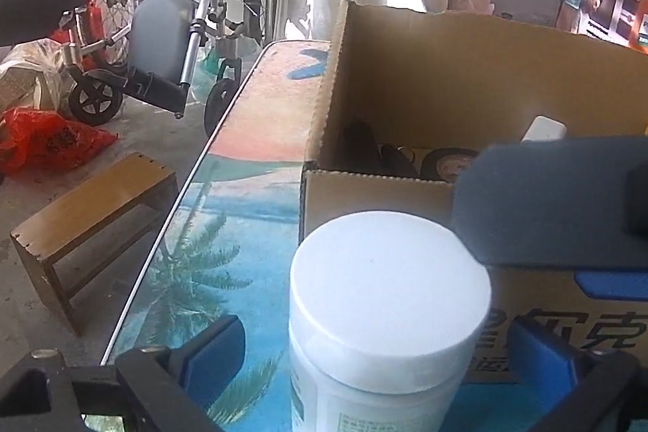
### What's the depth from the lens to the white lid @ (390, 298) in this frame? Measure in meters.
about 0.124 meters

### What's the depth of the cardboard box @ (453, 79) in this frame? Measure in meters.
about 0.362 meters

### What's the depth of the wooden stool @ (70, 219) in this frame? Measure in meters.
about 0.710 meters

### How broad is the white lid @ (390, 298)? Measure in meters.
about 0.051 meters

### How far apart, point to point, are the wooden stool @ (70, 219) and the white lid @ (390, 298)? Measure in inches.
about 30.5 inches

